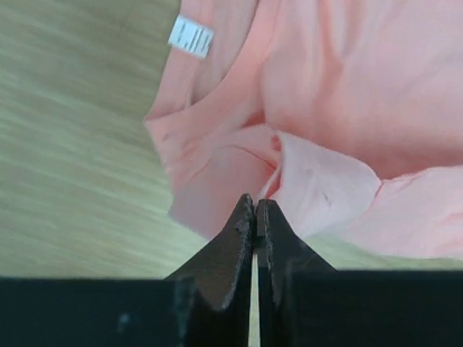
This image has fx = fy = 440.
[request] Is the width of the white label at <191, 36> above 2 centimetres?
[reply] Yep
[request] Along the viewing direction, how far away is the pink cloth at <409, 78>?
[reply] About 42.6 centimetres
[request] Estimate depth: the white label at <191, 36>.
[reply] About 37.6 centimetres
